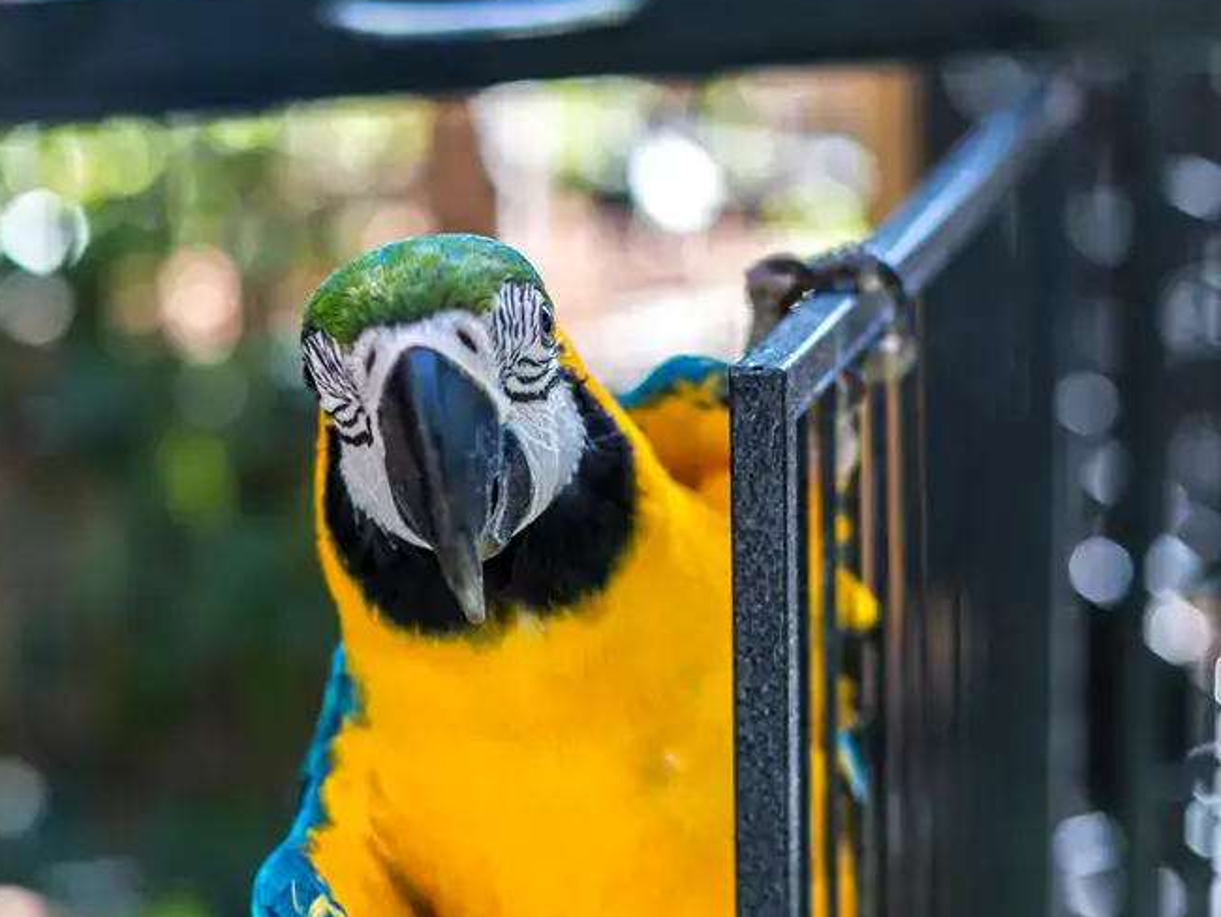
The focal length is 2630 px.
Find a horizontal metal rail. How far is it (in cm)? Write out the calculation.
Pixel: (913, 243)
Endpoints: (782, 378), (1067, 81)
Size in pixels = √((1067 - 782)² + (378 - 81)²) = 412 px
Actual size ≈ 14.0 cm
Distance = focal length × actual size / size in pixels = 2630 × 14.0 / 412 = 89.4 cm
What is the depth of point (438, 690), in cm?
91.1
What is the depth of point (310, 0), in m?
0.944
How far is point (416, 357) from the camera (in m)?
0.781
